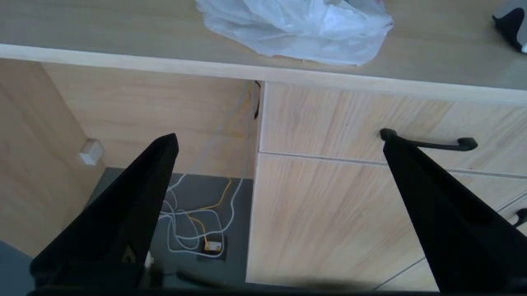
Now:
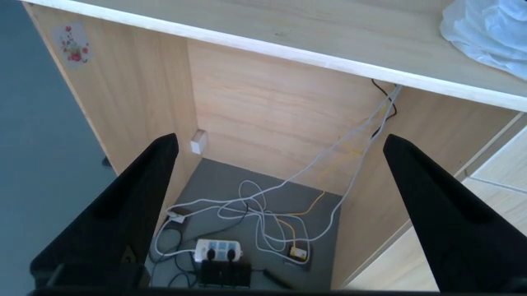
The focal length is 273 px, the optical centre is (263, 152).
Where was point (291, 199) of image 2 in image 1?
[203, 193]
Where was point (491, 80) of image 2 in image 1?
[218, 49]
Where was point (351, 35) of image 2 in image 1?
[87, 19]
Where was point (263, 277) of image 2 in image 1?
[177, 280]
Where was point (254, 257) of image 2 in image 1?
[166, 261]
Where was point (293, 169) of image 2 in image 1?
[200, 163]
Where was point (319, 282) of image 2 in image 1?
[236, 271]
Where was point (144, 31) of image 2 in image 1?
out of view
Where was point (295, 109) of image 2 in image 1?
[174, 102]
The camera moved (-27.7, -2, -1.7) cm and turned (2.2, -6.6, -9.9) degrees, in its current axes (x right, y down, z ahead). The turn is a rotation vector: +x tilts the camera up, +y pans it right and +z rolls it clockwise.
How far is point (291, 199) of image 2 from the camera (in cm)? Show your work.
Match in image 1: (203, 193)
Lens distortion: small
With the camera's turn undone = (203, 193) rotated by (-2.2, 6.6, 9.9) degrees = (228, 195)
Disparity in x = 228 - 291 = -63 px
Pixels from centre = 228 - 263 = -35 px
Depth = (focal length * move right - pixels from centre * move ahead) / disparity = (273 * (-27.7) - (-35) * (-1.7)) / (-63) = (-7562.1 - 59.5) / (-63) = -7621.6 / (-63) = 121.0 cm
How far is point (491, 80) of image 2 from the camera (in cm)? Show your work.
Match in image 1: (218, 49)
Lens distortion: small
With the camera's turn undone = (218, 49) rotated by (-2.2, 6.6, 9.9) degrees = (267, 58)
Disparity in x = 267 - 491 = -224 px
Pixels from centre = 267 - 263 = 4 px
Depth = (focal length * move right - pixels from centre * move ahead) / disparity = (273 * (-27.7) - 4 * (-1.7)) / (-224) = (-7562.1 - (-6.8)) / (-224) = -7555.3 / (-224) = 33.7 cm
